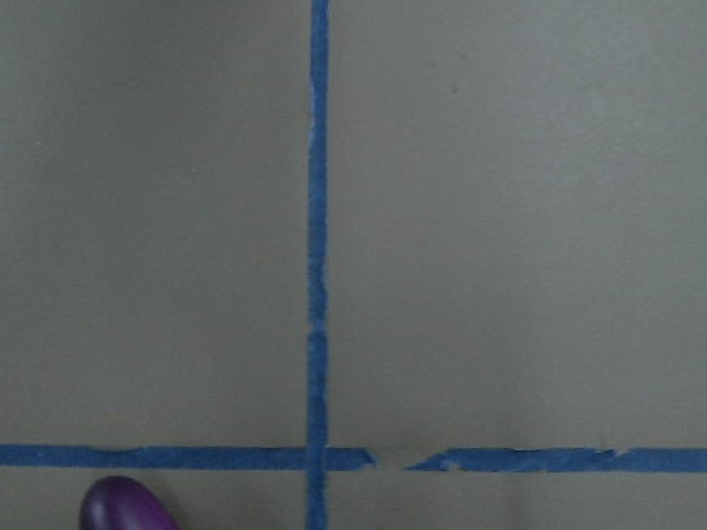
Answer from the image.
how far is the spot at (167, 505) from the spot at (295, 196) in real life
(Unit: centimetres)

Around 15.9 cm

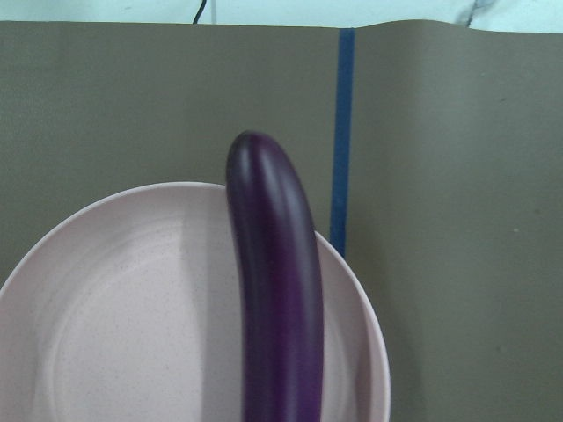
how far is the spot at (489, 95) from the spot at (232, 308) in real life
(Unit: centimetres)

Around 20.4 cm

